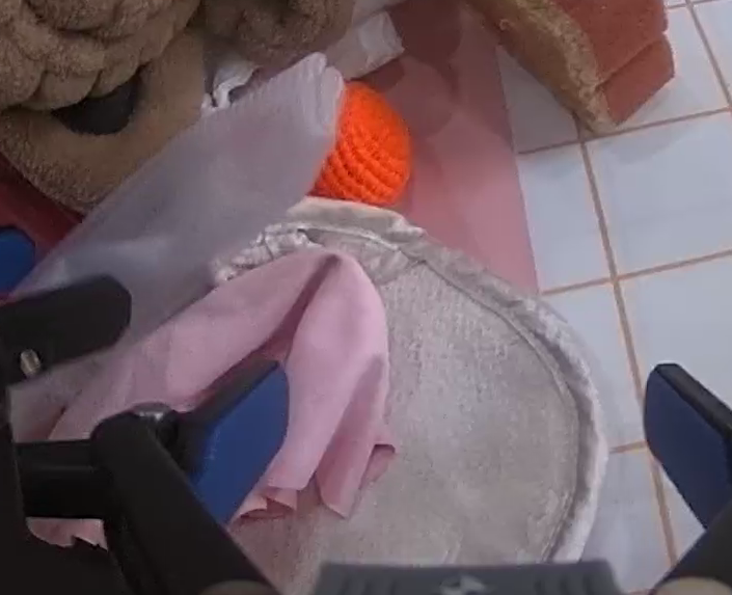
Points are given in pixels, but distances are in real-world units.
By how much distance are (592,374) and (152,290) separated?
0.359 feet

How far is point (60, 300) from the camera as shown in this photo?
16.4 centimetres

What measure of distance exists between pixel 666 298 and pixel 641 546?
0.068 metres

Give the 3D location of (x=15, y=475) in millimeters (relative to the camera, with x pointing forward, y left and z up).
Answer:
(82, 40, -21)

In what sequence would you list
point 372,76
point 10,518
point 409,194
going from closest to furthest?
point 10,518
point 409,194
point 372,76

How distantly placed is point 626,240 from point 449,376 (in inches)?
2.50

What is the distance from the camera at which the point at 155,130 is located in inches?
7.99

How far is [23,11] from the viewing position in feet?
0.544

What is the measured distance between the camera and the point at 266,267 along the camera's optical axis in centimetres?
20.3

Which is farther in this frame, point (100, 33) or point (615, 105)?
point (615, 105)

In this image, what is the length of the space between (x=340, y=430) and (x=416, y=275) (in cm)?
5.1

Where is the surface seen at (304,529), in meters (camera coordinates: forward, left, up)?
(0.197, 0.017, -0.060)

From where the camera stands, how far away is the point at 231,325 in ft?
0.656

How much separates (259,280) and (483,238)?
6.8 cm

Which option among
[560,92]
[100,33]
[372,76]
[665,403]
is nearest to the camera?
[665,403]

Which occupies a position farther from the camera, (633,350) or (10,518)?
(633,350)

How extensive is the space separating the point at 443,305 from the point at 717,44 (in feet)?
0.419

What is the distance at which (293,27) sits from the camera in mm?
203

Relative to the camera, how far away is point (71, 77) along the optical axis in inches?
7.14

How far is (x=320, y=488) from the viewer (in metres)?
0.194

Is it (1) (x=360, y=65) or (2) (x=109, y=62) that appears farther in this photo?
(1) (x=360, y=65)

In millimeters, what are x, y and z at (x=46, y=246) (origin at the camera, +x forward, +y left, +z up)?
(256, 111, 15)

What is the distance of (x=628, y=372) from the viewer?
195mm
